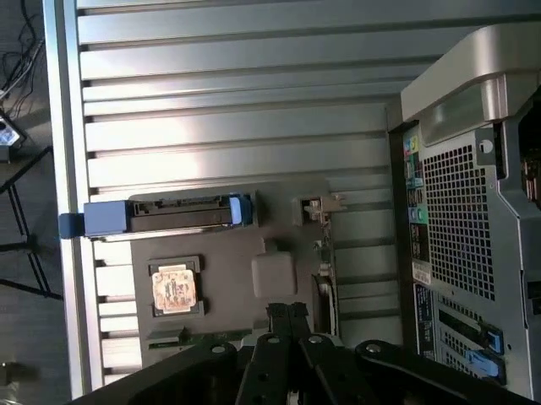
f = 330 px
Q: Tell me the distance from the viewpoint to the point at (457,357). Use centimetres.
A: 30.9 centimetres
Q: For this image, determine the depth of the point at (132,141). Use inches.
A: 14.3 inches
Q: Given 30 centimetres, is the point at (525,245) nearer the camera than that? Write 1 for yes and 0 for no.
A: 1
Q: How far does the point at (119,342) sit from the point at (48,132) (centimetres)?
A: 114.1 centimetres
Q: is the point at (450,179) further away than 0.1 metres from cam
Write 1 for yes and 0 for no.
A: 1
